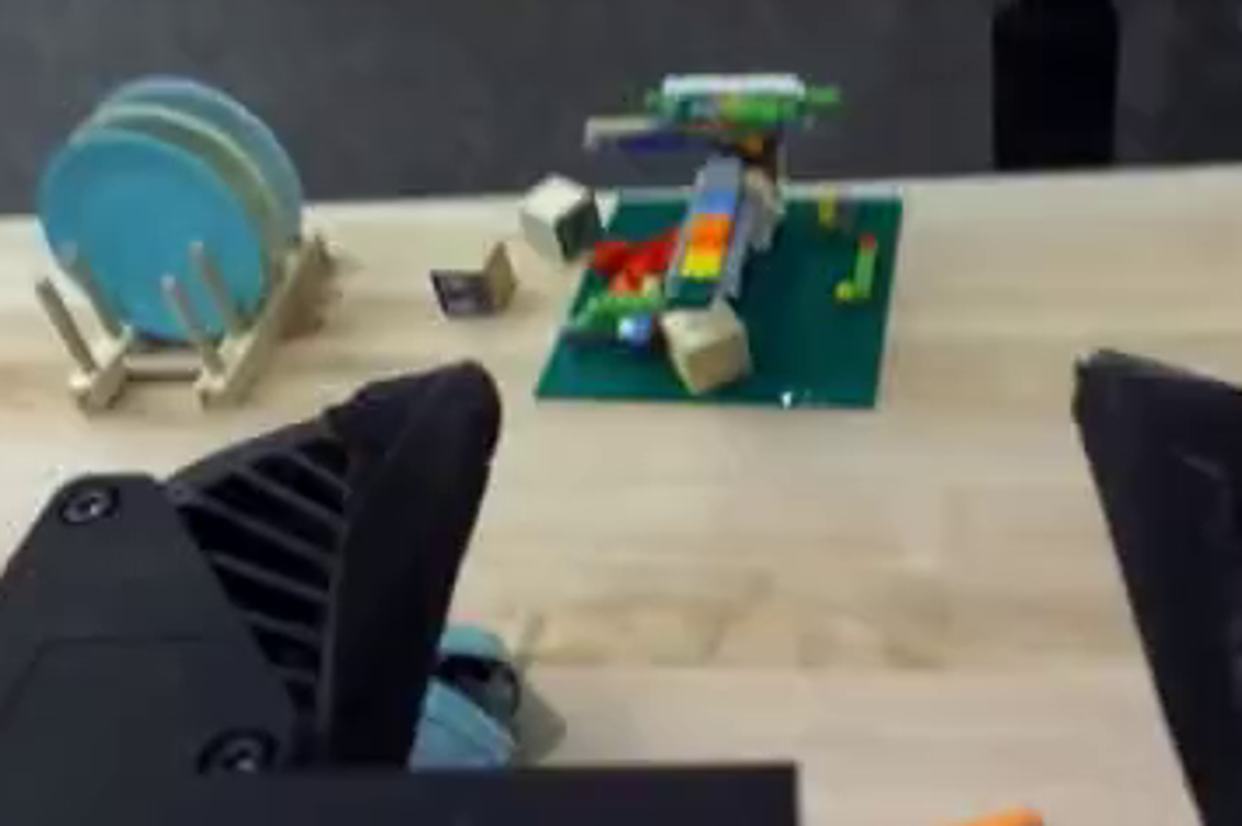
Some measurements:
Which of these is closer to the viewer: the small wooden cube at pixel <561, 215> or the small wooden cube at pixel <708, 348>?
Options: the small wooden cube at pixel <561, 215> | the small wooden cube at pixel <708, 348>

the small wooden cube at pixel <708, 348>

